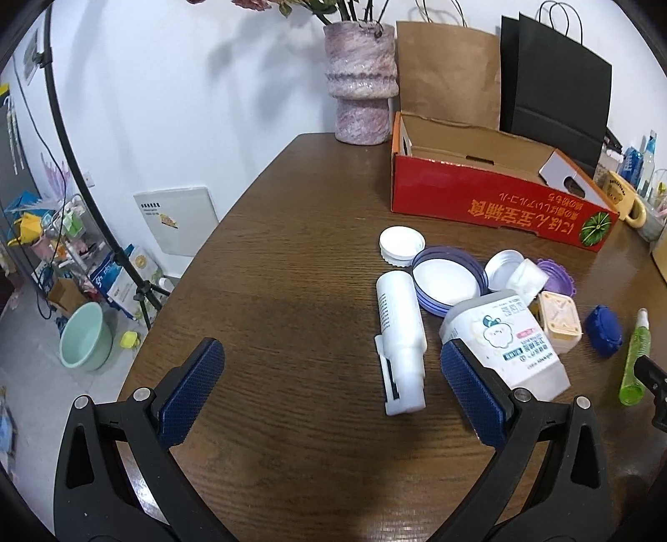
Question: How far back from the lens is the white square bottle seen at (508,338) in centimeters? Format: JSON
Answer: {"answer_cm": 11.7}

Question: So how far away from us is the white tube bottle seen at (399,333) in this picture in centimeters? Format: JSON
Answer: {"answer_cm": 14.8}

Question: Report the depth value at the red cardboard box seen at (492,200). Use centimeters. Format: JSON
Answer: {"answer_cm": 22.5}

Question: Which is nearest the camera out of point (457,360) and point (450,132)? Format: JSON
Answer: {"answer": "point (457,360)"}

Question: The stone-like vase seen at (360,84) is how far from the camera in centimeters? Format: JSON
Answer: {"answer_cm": 34.1}

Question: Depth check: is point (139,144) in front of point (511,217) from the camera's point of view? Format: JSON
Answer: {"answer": false}

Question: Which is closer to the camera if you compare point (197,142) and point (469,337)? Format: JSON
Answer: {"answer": "point (469,337)"}

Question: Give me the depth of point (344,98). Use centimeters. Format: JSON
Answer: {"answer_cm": 37.0}

